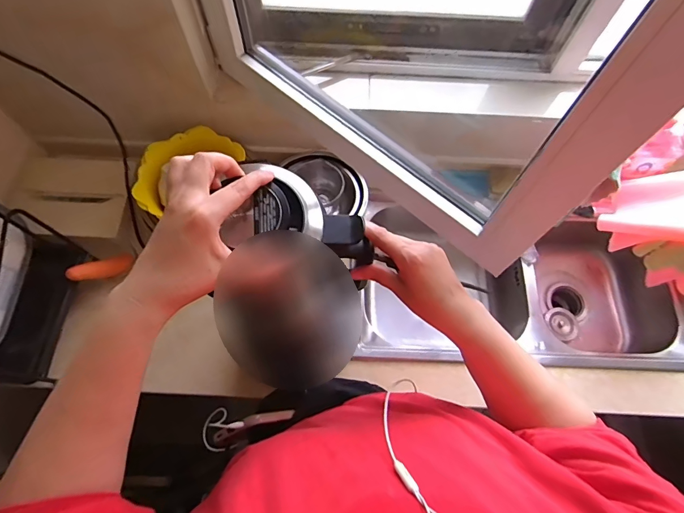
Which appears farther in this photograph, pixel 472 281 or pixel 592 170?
pixel 472 281

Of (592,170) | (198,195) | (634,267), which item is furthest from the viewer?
(634,267)

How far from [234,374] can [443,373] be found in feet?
1.369

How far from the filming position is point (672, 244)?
716mm

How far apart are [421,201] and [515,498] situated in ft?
1.483

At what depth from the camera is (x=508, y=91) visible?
0.874 meters

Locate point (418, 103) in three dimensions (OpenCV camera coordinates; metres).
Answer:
(0.157, -0.312, 0.805)

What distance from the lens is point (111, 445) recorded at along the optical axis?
1.061 feet

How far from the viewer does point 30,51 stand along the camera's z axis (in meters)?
0.687

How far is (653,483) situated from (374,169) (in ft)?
1.741

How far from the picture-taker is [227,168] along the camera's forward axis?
13.58 inches

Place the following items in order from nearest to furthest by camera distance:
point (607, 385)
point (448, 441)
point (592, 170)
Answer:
point (448, 441), point (592, 170), point (607, 385)

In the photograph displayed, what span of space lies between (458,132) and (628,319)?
651 mm

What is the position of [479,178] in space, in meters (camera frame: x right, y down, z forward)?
(0.322, -0.182, 0.921)

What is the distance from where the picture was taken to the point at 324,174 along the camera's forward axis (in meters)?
0.887

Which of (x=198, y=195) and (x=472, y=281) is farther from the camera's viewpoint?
(x=472, y=281)

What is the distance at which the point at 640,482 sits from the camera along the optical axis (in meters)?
0.296

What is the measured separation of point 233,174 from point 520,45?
71.6 centimetres

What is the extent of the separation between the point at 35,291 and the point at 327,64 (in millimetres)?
747

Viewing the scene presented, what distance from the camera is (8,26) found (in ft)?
2.140

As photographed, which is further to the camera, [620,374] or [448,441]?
[620,374]

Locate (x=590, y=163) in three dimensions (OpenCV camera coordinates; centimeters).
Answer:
(26.3, -9.8, 41.5)

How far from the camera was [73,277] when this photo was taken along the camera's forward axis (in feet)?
2.474
